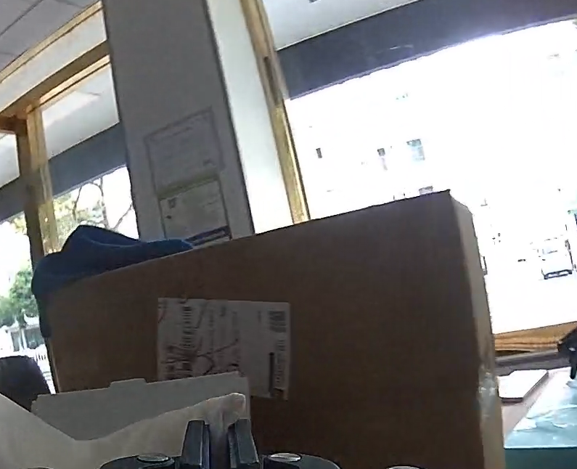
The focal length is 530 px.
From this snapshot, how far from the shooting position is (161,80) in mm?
2001

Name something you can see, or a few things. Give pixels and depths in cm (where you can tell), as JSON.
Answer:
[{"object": "big cardboard box", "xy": [337, 327], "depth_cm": 39.9}, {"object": "cloth", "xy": [141, 435]}]

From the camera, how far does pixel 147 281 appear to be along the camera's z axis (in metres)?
0.48

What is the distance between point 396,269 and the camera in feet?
1.26

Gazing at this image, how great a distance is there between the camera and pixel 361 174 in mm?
3740

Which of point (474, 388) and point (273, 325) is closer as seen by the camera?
point (474, 388)

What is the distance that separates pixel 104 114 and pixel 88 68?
71.7 cm

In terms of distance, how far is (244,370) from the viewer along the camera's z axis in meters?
0.43

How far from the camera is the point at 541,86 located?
330.5 cm

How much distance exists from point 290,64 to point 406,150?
3.434 feet

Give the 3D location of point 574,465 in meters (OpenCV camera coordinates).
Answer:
(0.312, 0.227, 0.479)

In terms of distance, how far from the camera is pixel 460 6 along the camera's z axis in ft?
11.19

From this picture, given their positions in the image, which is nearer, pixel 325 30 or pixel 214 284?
pixel 214 284

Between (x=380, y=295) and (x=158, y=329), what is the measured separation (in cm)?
20.4

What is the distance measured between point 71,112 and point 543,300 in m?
3.30

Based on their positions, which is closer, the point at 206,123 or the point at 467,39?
the point at 206,123

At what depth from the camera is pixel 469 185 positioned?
3.50 m

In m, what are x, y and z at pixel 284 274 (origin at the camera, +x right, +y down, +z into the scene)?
(-0.003, 0.030, 0.420)
